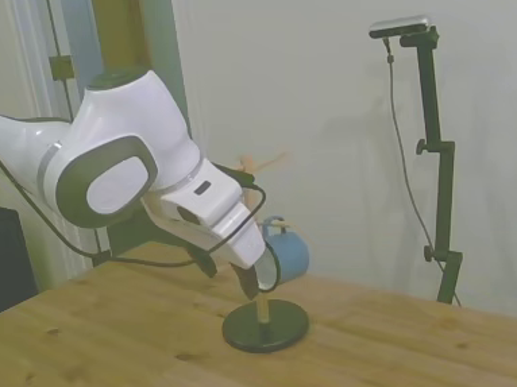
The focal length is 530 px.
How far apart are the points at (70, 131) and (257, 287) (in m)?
0.33
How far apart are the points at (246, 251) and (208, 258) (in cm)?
16.7
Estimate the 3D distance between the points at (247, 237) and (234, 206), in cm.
3.9
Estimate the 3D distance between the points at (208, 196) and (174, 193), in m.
0.04
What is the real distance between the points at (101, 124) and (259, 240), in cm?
22.4
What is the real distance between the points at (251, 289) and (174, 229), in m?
0.13
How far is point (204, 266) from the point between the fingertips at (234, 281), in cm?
4.8
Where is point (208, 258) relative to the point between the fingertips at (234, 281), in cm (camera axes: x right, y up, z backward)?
-3.7, 3.1, -1.2
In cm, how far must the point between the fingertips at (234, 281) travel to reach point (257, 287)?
5.0
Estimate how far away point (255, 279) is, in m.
0.70
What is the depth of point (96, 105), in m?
0.54
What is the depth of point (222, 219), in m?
0.60
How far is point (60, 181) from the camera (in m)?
0.52
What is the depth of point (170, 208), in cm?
60.7
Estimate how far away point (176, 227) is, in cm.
70.5
